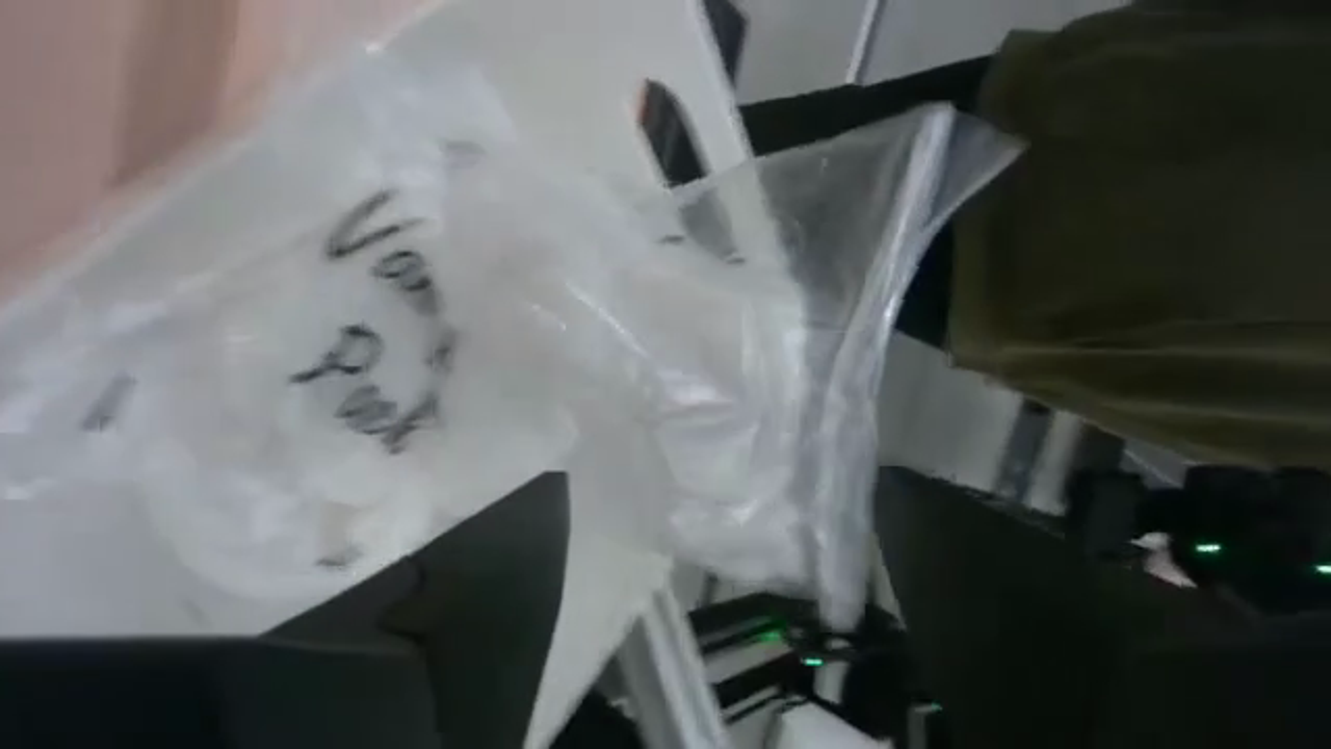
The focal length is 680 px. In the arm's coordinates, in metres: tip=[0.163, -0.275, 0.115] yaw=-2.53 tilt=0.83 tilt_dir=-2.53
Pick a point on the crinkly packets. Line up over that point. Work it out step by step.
Crinkly packets: pixel (396, 396)
Going straight down, the gripper lands at: (401, 357)
Offset right in the picture ≈ -0.004 m
Offset up in the picture ≈ -0.009 m
Picture right, in the arm's axes = (cos(yaw), sin(yaw)) = (cos(-2.53), sin(-2.53)) = (-0.819, -0.574)
Picture up, in the arm's axes = (-sin(yaw), cos(yaw)) = (0.574, -0.819)
Move = offset right × picture right + offset up × picture up = -0.004 × (-0.819, -0.574) + (-0.009) × (0.574, -0.819) = (-0.002, 0.010) m
New position = tip + move = (0.163, -0.275) + (-0.002, 0.010) = (0.161, -0.265) m
Length of the move = √((-0.002)² + 0.010²) = 0.010 m
Lined up before the move (within 0.02 m)? 0.010 < 0.02, so yes
